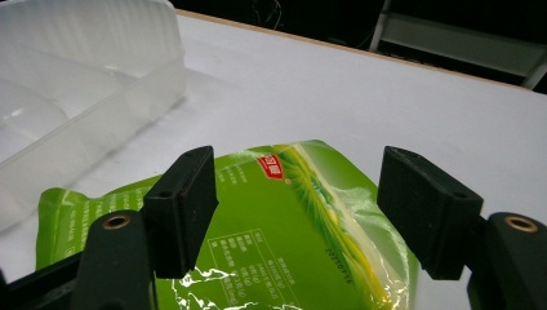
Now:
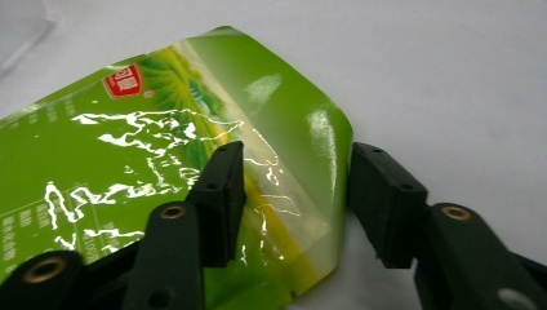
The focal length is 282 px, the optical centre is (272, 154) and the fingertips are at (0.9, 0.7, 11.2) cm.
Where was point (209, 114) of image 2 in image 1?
[325, 202]
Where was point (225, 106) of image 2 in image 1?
[333, 199]
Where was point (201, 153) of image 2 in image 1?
[324, 225]
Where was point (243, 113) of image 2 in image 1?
[344, 205]
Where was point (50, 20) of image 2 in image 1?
[185, 95]
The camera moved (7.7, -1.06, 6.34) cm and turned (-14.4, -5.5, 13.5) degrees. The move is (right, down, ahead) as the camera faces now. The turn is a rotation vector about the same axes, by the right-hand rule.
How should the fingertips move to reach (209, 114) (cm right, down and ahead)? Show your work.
Same point in image 1: (325, 202)
Lens distortion: small
Without the rotation = (325, 202) rotated by (14.4, 5.5, -13.5) degrees = (355, 114)
Parallax in x = 355 - 209 = 146 px
Pixels from centre = 355 - 272 = 83 px
Depth = (focal length * move right - pixels from centre * move ahead) / parallax = (282 * 7.7 - 83 * 6.34) / 146 = (2171.4 - 526.22) / 146 = 1645.18 / 146 = 11.3 cm
Right of the camera = (x - centre x) * depth / focal length = (209 - 272) * 11.3 / 282 = -2.5 cm
Down from the camera = (y - centre y) * depth / focal length = (114 - 154) * 11.3 / 282 = -1.6 cm
Offset = (right, down, depth) - fingertips = (-2.5, -1.6, 11.3) - (0.9, 0.7, 11.2) = (-3.4, -2.3, 0.1) cm
Between the fingers? no
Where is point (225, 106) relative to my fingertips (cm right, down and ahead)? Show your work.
Same point in image 1: (333, 199)
Lens distortion: small
Without the rotation = (333, 199) rotated by (14.4, 5.5, -13.5) degrees = (362, 109)
Parallax in x = 362 - 225 = 137 px
Pixels from centre = 362 - 272 = 90 px
Depth = (focal length * move right - pixels from centre * move ahead) / parallax = (282 * 7.7 - 90 * 6.34) / 137 = (2171.4 - 570.6) / 137 = 1600.8 / 137 = 11.7 cm
Right of the camera = (x - centre x) * depth / focal length = (225 - 272) * 11.7 / 282 = -1.9 cm
Down from the camera = (y - centre y) * depth / focal length = (106 - 154) * 11.7 / 282 = -2.0 cm
Offset = (right, down, depth) - fingertips = (-1.9, -2.0, 11.7) - (0.9, 0.7, 11.2) = (-2.8, -2.7, 0.5) cm
Between the fingers? no
